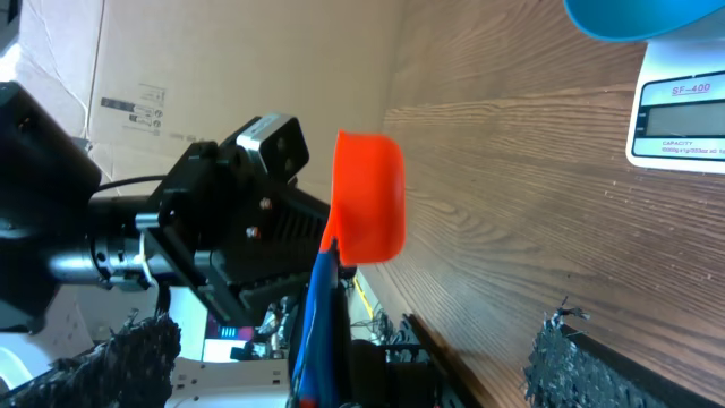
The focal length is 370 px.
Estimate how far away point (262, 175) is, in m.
0.21
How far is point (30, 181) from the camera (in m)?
0.17
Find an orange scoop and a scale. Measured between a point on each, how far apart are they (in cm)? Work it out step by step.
Orange scoop: at (366, 222), depth ≈ 14.9 cm
Scale: at (675, 139), depth ≈ 25.4 cm
Gap in the image plane ≈ 22.4 cm
Depth gap = 25.4 − 14.9 = 10.5 cm
Distance = √(gap in the image plane² + depth gap²) = √(22.4² + 10.5²) = 24.7 cm
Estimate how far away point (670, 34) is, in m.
0.19
